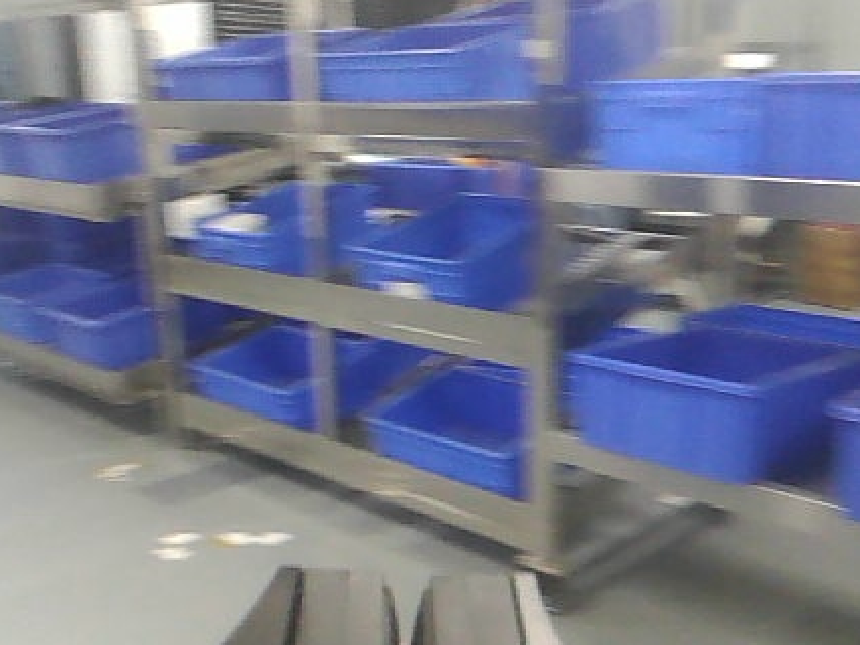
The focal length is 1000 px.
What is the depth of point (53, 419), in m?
3.015
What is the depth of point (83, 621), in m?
1.960
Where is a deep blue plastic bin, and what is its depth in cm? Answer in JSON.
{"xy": [654, 126], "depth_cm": 168.5}
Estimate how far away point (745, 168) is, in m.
1.592
